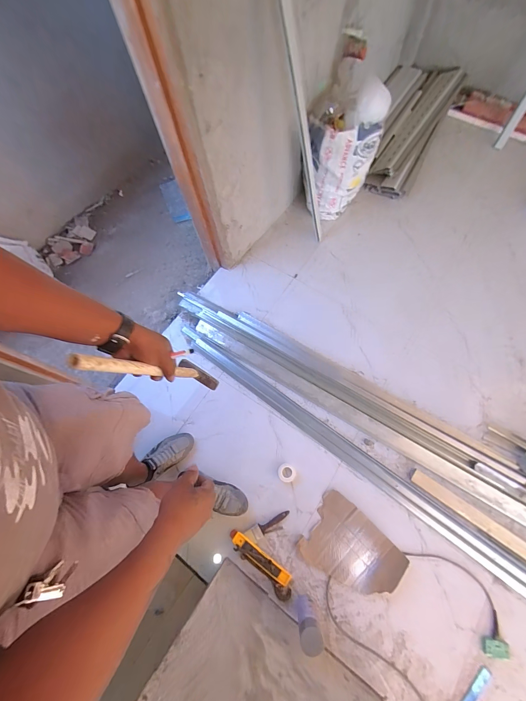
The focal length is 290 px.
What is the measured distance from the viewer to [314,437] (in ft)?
3.64

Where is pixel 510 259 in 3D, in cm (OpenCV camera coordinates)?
(118.8, -43.1, 135.1)

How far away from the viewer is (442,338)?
1248 millimetres

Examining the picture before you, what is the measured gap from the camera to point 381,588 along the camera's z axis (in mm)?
906

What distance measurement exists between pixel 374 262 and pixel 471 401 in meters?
0.76

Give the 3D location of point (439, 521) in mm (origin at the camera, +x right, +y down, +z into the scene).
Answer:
(624, 609, 976)

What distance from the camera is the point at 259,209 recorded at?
1.38 meters

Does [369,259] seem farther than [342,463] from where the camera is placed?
Yes

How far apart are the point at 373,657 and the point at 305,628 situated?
32.6 cm

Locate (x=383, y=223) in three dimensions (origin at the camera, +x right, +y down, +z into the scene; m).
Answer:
(0.620, -0.648, 1.481)

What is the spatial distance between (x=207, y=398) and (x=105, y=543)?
71.1 centimetres

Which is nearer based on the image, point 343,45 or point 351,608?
point 351,608

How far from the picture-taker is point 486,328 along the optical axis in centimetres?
123.4

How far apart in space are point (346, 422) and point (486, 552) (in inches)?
24.23

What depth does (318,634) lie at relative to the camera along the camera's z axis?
729 mm

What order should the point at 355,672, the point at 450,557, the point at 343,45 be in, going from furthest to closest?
the point at 343,45 > the point at 450,557 > the point at 355,672

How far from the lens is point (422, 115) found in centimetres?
164.4

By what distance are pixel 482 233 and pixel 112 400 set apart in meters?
1.75

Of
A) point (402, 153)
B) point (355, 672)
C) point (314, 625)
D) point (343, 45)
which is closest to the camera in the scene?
point (314, 625)

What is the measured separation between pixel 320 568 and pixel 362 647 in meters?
0.24

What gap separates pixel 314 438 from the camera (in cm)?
110.8

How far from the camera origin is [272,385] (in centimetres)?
119.0

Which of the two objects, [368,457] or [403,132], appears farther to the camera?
[403,132]
